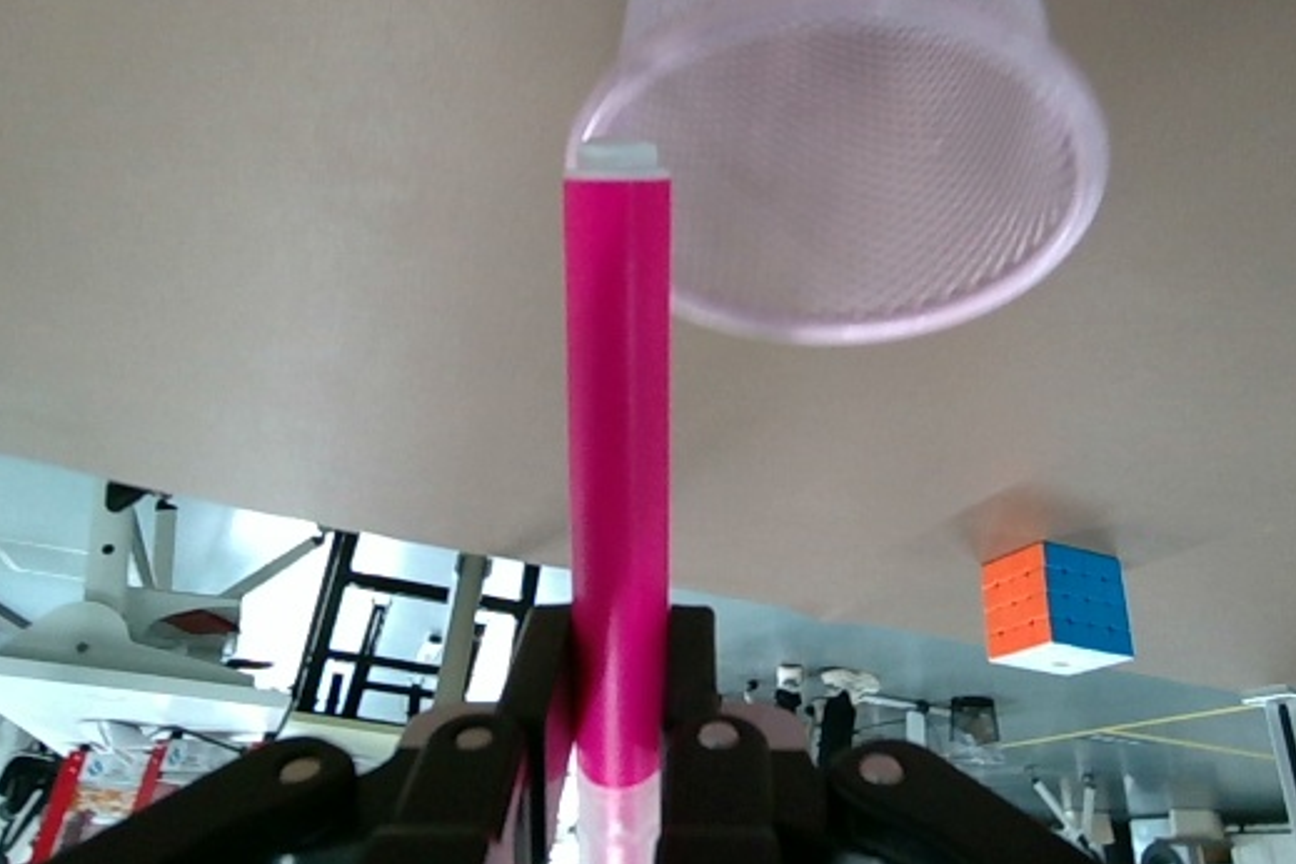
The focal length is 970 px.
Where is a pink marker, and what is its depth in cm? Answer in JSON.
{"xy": [615, 435], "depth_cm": 13.1}
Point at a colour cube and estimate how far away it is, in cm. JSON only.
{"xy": [1052, 605], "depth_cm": 55.3}
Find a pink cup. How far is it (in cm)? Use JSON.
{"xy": [862, 58], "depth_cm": 22.0}
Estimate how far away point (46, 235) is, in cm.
36.0
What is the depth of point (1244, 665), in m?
0.80
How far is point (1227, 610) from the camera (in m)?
0.67
